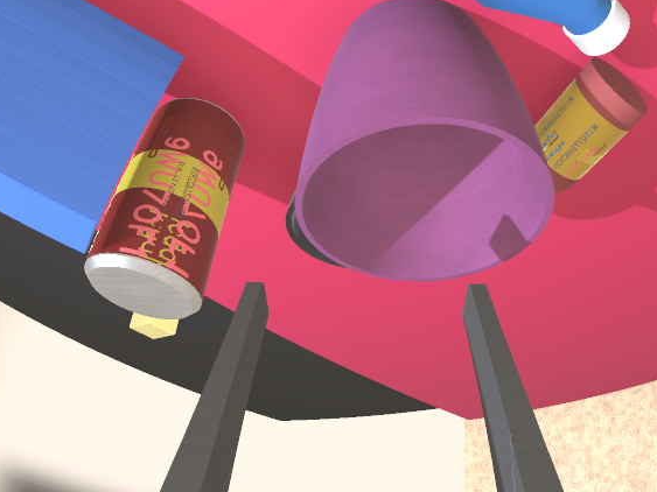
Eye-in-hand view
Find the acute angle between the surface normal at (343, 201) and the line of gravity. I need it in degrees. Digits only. 87
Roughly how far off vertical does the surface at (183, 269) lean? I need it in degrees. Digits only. 0
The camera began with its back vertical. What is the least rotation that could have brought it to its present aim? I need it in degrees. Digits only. 33
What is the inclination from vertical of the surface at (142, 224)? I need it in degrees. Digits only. 0
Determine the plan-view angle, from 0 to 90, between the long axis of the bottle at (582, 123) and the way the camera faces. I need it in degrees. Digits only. 15
